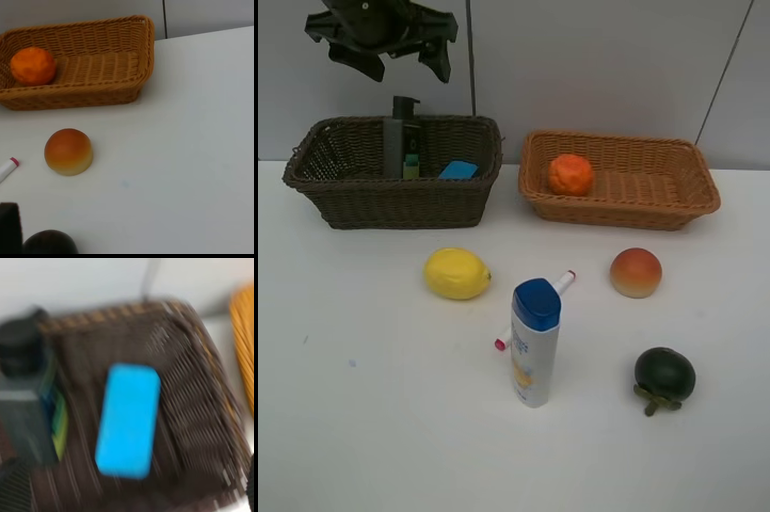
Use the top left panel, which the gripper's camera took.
Planning a pinch grasp on the round red-yellow peach at [68, 151]: how wide is it? Reply in plain English.
Roughly 6.6 centimeters.
Let me know the depth of the round red-yellow peach at [68, 151]. Reply in plain English.
Somewhere near 43.6 centimeters.
